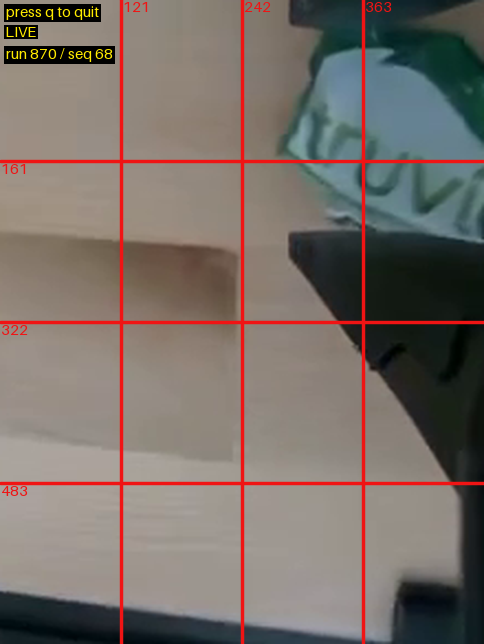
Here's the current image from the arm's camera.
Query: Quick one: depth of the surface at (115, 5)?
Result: It's about 11.3 centimetres away.
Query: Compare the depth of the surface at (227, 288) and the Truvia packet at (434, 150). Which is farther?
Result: I'd go with the surface at (227, 288).
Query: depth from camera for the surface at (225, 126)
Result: It's roughly 12.2 centimetres from the lens.
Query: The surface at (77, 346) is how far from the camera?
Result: Its depth is about 14.8 centimetres.
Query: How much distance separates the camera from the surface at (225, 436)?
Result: That's 15.6 centimetres.
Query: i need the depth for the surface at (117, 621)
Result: Its depth is about 18.7 centimetres.
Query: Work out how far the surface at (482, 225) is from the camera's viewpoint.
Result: Its depth is about 12.0 centimetres.
